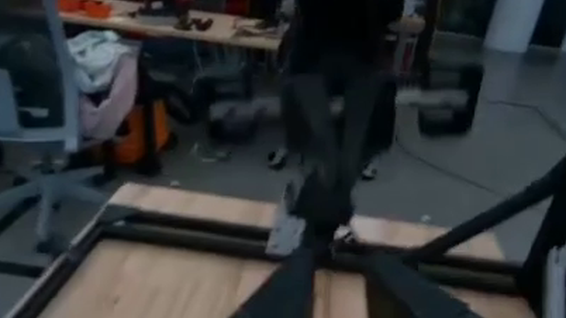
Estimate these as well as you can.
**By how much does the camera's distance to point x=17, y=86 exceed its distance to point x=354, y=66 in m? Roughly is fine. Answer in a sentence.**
Point x=17, y=86 sits deeper in the scene than point x=354, y=66, by 1.5 meters.

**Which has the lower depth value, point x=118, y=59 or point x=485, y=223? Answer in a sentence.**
Of point x=118, y=59 and point x=485, y=223, the shallower in depth is point x=485, y=223.

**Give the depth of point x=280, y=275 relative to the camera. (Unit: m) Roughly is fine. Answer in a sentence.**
The depth of point x=280, y=275 is 0.1 meters.

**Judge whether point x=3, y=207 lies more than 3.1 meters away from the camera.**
No

